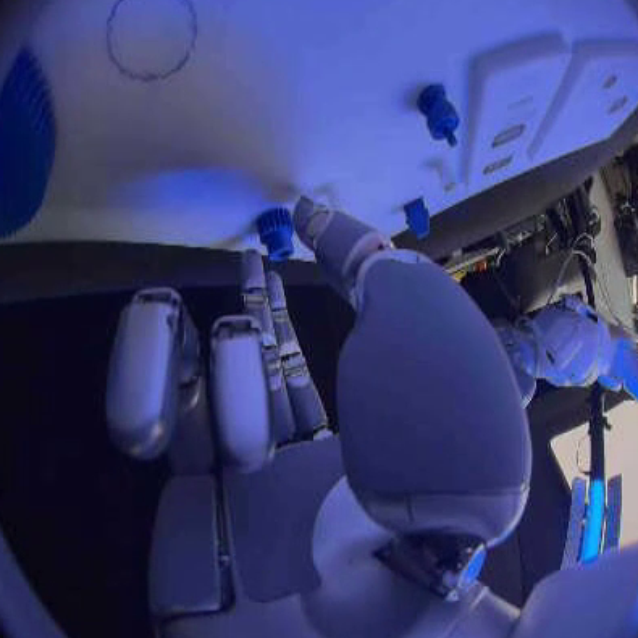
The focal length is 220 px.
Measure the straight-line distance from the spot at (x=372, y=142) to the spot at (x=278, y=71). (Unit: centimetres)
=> 5.8
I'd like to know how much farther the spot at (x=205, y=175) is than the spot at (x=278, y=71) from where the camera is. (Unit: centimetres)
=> 2.8
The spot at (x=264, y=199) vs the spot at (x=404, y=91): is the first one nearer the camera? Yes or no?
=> No
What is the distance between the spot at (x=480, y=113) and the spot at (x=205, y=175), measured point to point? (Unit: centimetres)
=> 12.9
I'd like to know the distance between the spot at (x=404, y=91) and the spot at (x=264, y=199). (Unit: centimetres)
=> 8.0
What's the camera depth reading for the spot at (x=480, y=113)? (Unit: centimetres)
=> 6.8
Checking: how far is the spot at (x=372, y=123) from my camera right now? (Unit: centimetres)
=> 7.9
